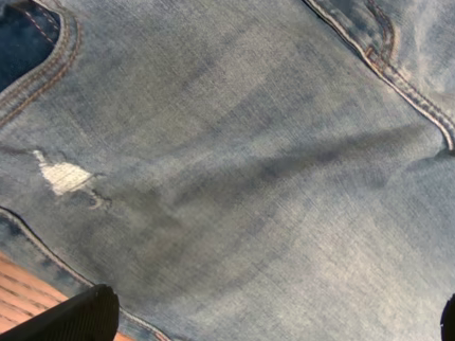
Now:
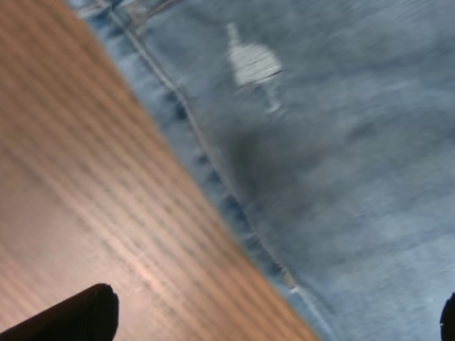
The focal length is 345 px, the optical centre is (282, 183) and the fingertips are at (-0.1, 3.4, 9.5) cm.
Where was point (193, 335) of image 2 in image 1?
out of view
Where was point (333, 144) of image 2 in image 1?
[160, 216]
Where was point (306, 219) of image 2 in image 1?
[157, 283]
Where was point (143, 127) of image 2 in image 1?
out of view
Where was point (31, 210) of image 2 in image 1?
out of view
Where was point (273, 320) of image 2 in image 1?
out of view
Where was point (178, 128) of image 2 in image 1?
[16, 242]
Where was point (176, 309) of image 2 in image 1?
out of view
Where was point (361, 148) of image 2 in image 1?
[184, 213]
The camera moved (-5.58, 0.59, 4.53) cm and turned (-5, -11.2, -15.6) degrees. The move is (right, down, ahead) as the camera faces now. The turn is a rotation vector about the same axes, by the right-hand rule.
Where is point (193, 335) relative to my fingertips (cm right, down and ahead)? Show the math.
Match in image 1: out of view, so can't triangulate
Depth ≈ 18.3 cm
Right of the camera = (x - centre x) × depth / focal length = (193 - 282) × 18.3 / 345 = -4.7 cm
Down from the camera = (y - centre y) × depth / focal length = (335 - 183) × 18.3 / 345 = 8.1 cm
From the fingertips = (right, down, depth) - fingertips = (-4.7, 8.1, 18.3) - (-0.1, 3.4, 9.5) = (-4.6, 4.7, 8.8) cm
Would the fingertips close on that exact spot? no
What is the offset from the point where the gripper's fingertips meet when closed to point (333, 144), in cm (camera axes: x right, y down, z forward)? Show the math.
Match in image 1: (160, 216)
Lens distortion: small
With the camera's turn undone = (160, 216) rotated by (5, 11.2, 15.6) degrees = (231, 162)
Shift in x = 231 - 333 = -102 px
Pixels from centre = 231 - 282 = -51 px
Depth = (focal length × move right - pixels from centre × move ahead) / shift = (345 × (-5.58) - (-51) × 4.53) / (-102) = (-1925.1 - (-231.03)) / (-102) = -1694.07 / (-102) = 16.6 cm
Right of the camera = (x - centre x) × depth / focal length = (333 - 282) × 16.6 / 345 = 2.5 cm
Down from the camera = (y - centre y) × depth / focal length = (144 - 183) × 16.6 / 345 = -1.9 cm
From the fingertips = (right, down, depth) - fingertips = (2.5, -1.9, 16.6) - (-0.1, 3.4, 9.5) = (2.6, -5.3, 7.1) cm
Would the fingertips close on that exact spot? no
